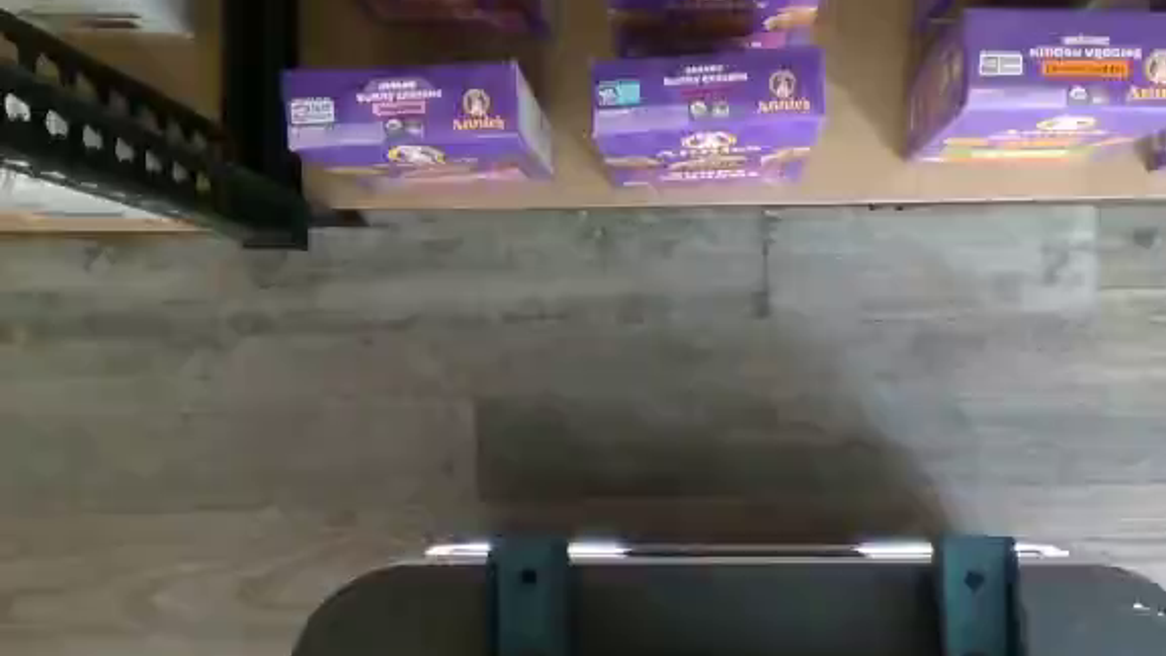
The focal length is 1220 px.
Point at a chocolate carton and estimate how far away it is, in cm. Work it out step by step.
Position in the image: (713, 118)
Opposite edges: (593, 121), (822, 113)
Span in pixels = √((822 − 593)² + (121 − 113)²) = 229 px
Real span ≈ 13.6 cm
Depth = focal length × real span ÷ span in pixels = 1220 × 13.6 ÷ 229 = 72.5 cm
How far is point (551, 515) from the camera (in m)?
1.008
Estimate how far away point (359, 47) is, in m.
0.924
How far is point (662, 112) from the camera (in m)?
0.723
